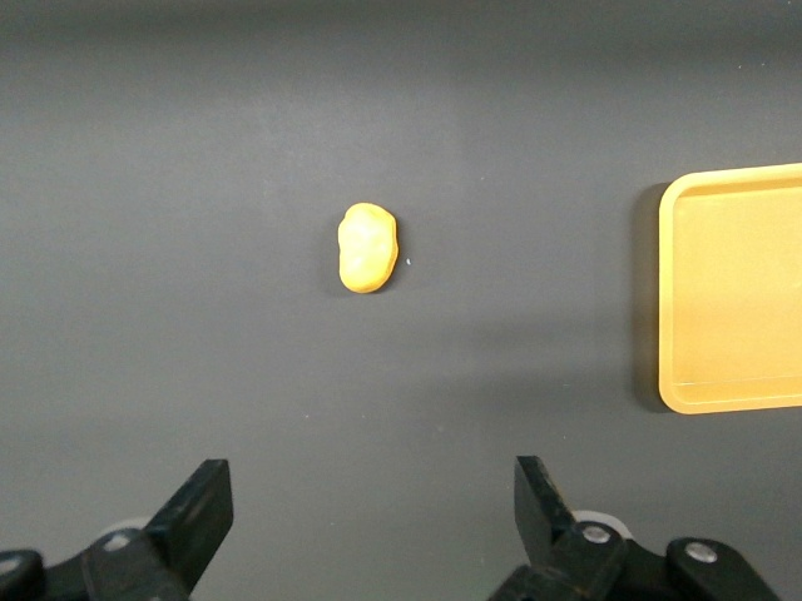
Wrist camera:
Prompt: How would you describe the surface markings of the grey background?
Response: The grey surface is mostly plain, with a few tiny pale specks scattered across it.

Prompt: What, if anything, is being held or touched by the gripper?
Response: The gripper is not holding or touching any object.

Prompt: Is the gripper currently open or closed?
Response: It is open.

Prompt: Measure the potato seen at x=367, y=248 for me, longest side. No need to be exact.
Response: 4 inches.

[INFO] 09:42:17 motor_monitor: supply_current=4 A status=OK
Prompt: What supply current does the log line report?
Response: 4 A

